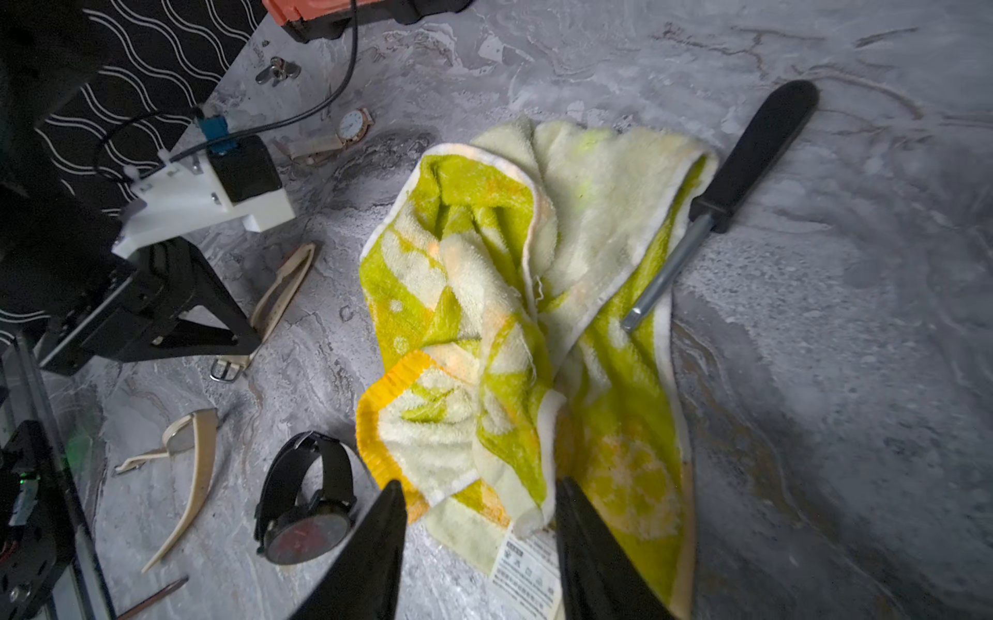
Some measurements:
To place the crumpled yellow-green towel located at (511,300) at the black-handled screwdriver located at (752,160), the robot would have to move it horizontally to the right in the image.
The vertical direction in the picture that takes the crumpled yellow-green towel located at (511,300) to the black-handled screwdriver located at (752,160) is up.
